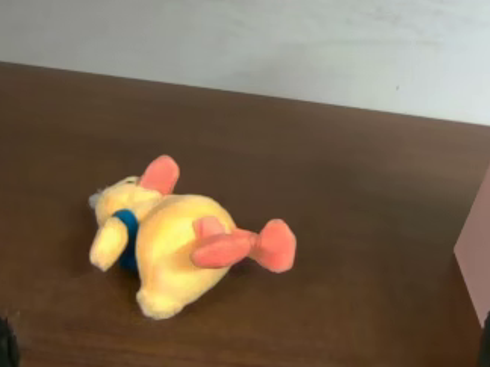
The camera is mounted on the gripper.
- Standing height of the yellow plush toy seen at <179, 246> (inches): 2.5
